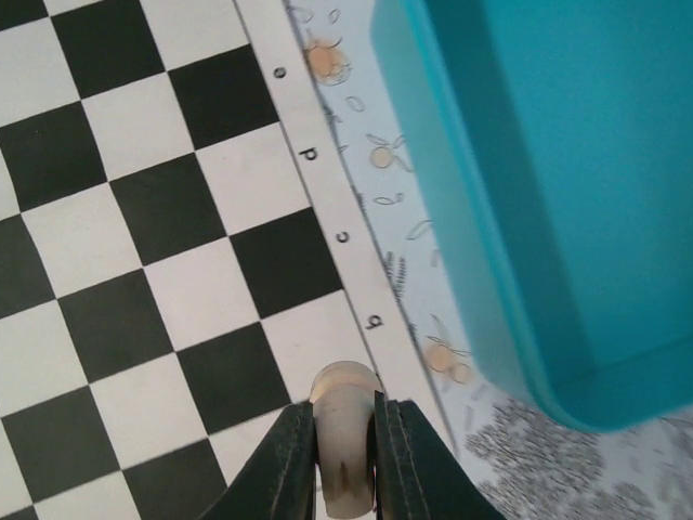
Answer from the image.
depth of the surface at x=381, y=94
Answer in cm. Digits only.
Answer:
20.0
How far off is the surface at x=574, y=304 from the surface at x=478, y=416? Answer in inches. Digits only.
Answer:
2.5
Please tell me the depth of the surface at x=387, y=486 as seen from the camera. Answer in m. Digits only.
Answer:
0.061
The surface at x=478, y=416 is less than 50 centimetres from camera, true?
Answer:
Yes.
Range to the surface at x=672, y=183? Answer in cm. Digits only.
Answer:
20.4
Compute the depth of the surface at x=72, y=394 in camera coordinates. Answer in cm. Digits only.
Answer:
18.6
